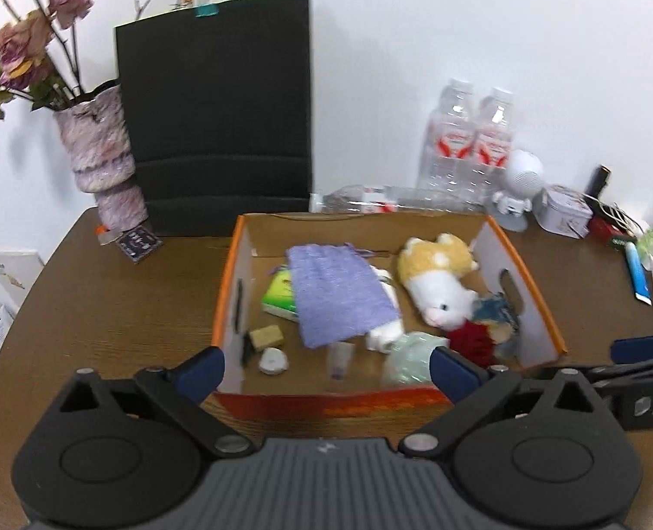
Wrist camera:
distance from camera to the plush toy near [438, 282] (m)	0.333
the purple cloth near [338, 295] camera distance (m)	0.338
the orange-rimmed cardboard box near [542, 308] camera range (m)	0.282
the spot at [388, 129] z-depth (m)	0.461
less depth (the spot at [334, 398] vs the spot at [381, 184])	spot at [334, 398]
depth to the spot at [536, 304] (m)	0.291
the spot at [343, 160] distance from lens (m)	0.502
the spot at [333, 30] range from camera (m)	0.354
